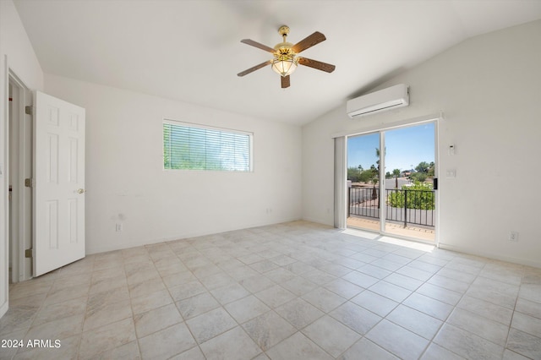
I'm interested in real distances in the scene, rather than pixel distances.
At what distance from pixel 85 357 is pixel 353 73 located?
4.61m

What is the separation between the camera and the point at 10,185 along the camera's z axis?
2.54 m

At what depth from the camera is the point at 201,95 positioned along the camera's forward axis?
3.86 metres

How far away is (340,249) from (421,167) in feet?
7.00

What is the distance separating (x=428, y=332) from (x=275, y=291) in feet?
4.19

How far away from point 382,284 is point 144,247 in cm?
352

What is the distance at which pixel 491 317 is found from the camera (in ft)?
5.87

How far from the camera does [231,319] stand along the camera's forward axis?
1763 mm

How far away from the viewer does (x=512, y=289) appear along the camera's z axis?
2234 millimetres

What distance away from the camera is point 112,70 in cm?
304

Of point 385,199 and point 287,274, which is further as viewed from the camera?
point 385,199

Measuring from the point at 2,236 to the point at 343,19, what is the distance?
4.08 m

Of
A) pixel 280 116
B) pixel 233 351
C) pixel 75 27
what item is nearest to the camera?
pixel 233 351

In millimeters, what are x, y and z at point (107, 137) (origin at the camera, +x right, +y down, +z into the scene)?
(-2531, -664, 3357)

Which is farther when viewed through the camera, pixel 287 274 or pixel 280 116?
pixel 280 116

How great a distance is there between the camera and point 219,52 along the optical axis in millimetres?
2961

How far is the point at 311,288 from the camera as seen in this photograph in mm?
2254

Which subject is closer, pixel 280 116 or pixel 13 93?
pixel 13 93

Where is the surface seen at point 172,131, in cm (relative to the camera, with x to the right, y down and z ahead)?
(-182, -91, 403)

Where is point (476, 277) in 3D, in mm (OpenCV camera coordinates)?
(2390, 1134, 2506)

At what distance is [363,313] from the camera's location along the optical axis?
6.04 ft

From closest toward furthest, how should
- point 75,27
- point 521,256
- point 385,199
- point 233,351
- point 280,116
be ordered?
1. point 233,351
2. point 75,27
3. point 521,256
4. point 385,199
5. point 280,116

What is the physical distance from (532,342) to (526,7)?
3.63 metres
